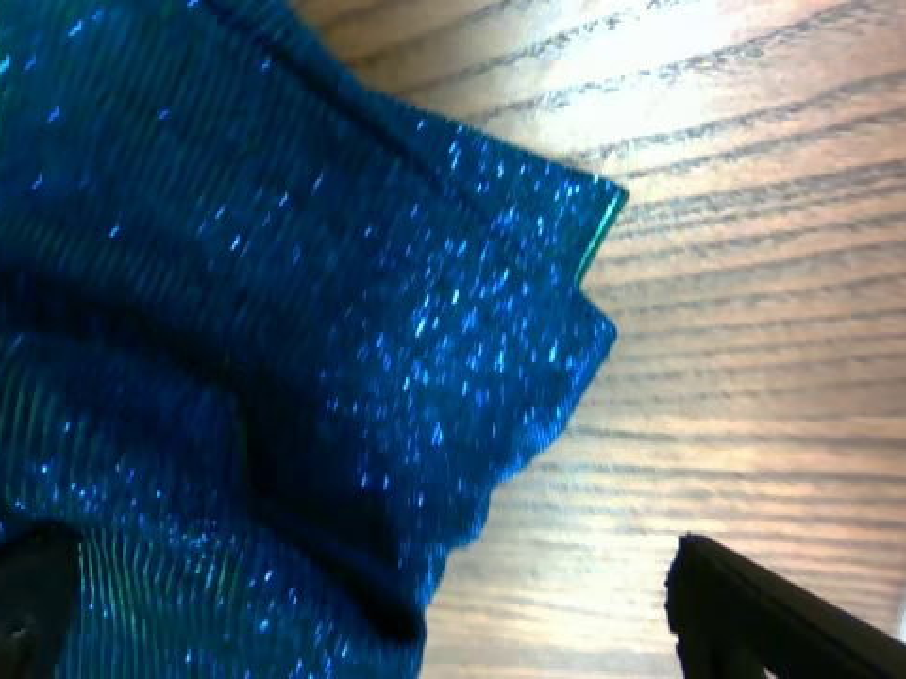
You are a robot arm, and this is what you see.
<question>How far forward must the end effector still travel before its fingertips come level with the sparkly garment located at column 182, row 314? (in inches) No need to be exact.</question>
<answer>2 inches.</answer>
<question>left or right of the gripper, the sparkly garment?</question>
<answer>Left.</answer>
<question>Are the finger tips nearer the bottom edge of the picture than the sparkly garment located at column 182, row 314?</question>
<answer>Yes.</answer>
